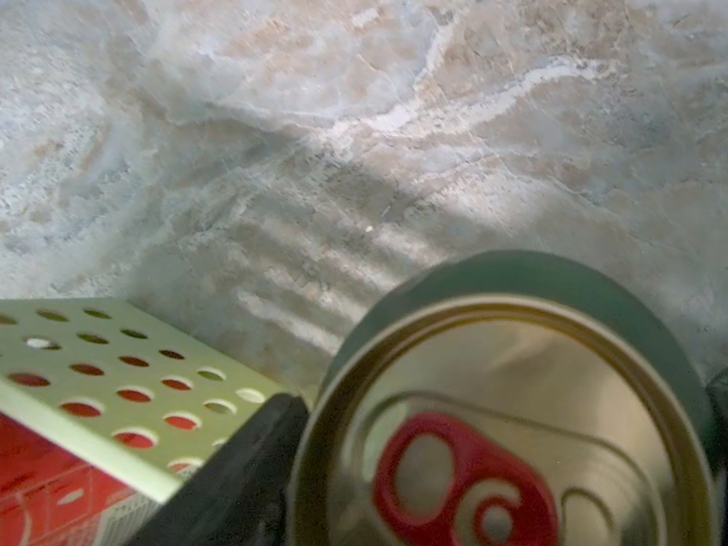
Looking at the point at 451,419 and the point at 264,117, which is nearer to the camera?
the point at 451,419

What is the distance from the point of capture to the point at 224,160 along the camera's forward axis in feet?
0.68

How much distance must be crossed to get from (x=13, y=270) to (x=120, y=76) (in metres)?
0.08

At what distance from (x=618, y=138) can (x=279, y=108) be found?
0.416 feet

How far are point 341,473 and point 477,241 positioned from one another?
0.11 meters

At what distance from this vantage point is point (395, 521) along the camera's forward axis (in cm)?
7.8

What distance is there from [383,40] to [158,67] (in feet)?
0.30

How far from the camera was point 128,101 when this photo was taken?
22.1 cm

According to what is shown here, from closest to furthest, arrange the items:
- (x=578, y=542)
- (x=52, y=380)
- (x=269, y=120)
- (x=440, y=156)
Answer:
(x=578, y=542) < (x=52, y=380) < (x=440, y=156) < (x=269, y=120)

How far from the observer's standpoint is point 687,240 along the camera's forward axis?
152mm

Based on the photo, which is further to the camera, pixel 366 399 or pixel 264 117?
pixel 264 117

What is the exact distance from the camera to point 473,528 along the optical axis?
75 mm

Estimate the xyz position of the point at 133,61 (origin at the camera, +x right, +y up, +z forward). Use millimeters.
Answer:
(-88, 79, 221)

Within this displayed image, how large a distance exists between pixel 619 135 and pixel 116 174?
0.19 meters

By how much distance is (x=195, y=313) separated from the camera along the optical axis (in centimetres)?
20.6

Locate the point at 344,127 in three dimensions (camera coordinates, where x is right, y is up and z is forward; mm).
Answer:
(-6, 51, 192)

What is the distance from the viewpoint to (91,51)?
8.96 inches

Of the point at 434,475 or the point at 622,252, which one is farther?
the point at 622,252

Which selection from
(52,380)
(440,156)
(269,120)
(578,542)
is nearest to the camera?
(578,542)

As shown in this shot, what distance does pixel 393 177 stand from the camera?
18.5 centimetres

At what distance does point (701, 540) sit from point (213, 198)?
0.18 meters

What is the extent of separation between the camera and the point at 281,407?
0.09 m

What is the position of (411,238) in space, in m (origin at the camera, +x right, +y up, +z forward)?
(0.018, 0.012, 0.182)
